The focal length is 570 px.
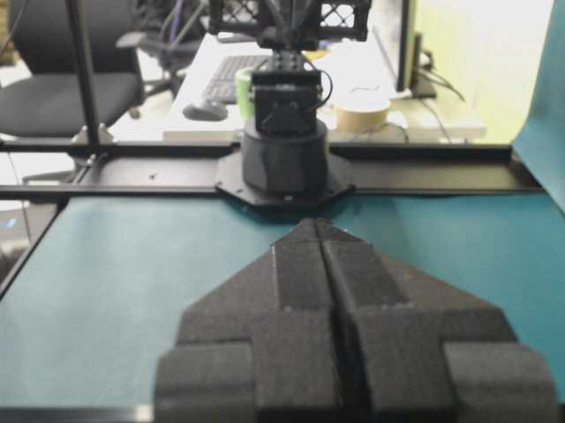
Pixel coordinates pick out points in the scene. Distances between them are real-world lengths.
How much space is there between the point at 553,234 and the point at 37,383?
0.453m

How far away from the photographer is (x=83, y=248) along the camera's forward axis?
0.531 meters

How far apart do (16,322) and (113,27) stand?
5.038 ft

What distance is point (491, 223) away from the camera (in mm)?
551

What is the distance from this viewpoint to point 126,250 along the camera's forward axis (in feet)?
1.724

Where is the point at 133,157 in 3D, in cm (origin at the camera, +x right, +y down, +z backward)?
(-18.1, -7.8, -71.3)

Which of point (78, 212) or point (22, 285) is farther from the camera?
point (78, 212)

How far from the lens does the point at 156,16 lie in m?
2.690

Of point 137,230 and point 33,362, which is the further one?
point 137,230

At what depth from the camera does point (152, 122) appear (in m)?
2.505

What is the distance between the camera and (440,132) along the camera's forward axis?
0.876m

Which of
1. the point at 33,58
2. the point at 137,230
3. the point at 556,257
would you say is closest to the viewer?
the point at 556,257

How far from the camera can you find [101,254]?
0.522m

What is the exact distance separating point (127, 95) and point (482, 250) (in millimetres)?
1479

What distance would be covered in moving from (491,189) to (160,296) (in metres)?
0.360

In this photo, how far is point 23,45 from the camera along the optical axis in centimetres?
182.2

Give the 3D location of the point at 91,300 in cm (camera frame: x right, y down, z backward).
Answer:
(-15.2, 6.5, -46.4)

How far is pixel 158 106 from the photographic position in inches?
106.04

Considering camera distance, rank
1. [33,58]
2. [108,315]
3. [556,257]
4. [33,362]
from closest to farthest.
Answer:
[33,362]
[108,315]
[556,257]
[33,58]

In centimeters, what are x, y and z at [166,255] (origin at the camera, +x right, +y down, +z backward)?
(-10.2, 3.2, -51.9)

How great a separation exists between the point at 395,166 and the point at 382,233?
0.155m

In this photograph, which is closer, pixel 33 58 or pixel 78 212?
pixel 78 212

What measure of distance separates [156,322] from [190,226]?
0.468ft
